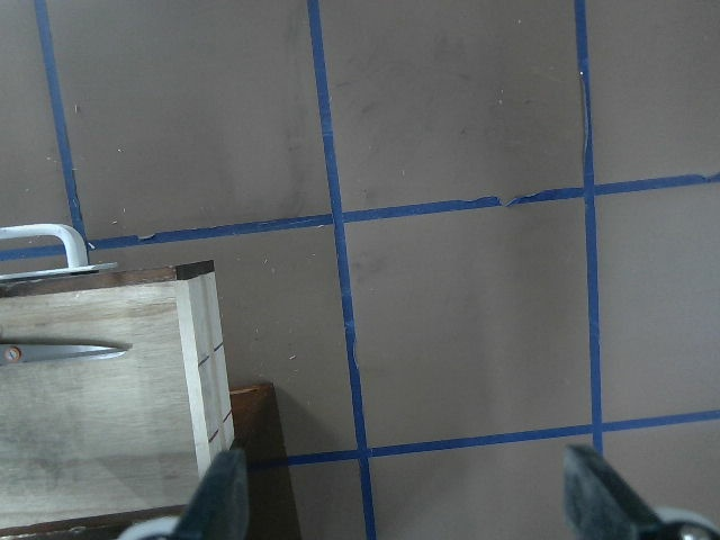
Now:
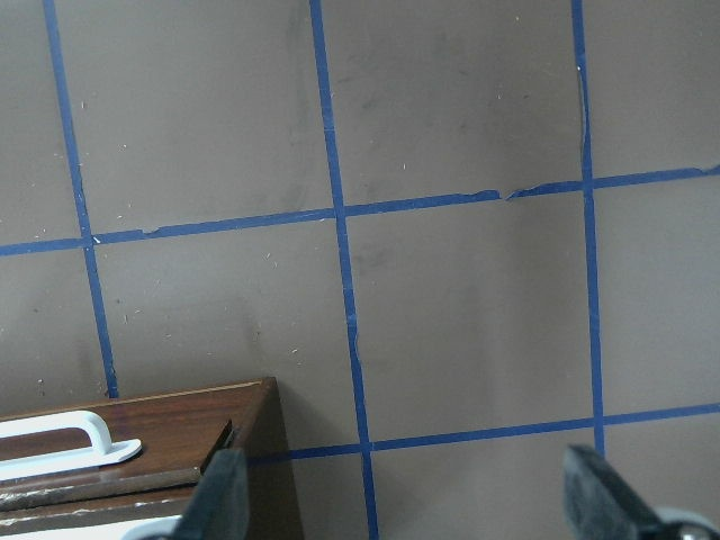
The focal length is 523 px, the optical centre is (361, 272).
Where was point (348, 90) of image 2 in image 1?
[347, 94]
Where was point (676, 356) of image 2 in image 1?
[676, 363]
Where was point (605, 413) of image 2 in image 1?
[604, 420]
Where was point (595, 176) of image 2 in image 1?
[597, 182]
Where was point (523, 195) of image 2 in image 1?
[524, 201]
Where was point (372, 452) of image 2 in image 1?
[370, 458]
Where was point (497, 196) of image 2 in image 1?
[498, 202]
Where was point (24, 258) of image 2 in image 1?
[18, 263]
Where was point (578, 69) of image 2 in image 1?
[581, 73]
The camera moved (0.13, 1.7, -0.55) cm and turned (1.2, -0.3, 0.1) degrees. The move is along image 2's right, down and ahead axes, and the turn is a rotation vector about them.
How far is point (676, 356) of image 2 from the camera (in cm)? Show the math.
Match in image 1: (676, 363)
Lens distortion: small
Corrected for the turn = (676, 363) rotated by (-1.2, 0.3, -0.1) degrees = (681, 374)
Disparity in y = 374 − 356 = 18 px
Pixels from centre = 374 − 272 = 102 px
Depth = (focal length × move down − pixels from centre × move ahead) / disparity = (523 × 1.7 − 102 × (-0.55)) / 18 = (889.1 − (-56.1)) / 18 = 945.2 / 18 = 52.5 cm
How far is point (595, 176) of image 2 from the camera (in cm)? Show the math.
Match in image 1: (597, 182)
Lens distortion: small
Corrected for the turn = (597, 182) rotated by (-1.2, 0.3, -0.1) degrees = (599, 193)
Disparity in y = 193 − 176 = 17 px
Pixels from centre = 193 − 272 = -79 px
Depth = (focal length × move down − pixels from centre × move ahead) / disparity = (523 × 1.7 − (-79) × (-0.55)) / 17 = (889.1 − 43.45) / 17 = 845.65 / 17 = 49.7 cm
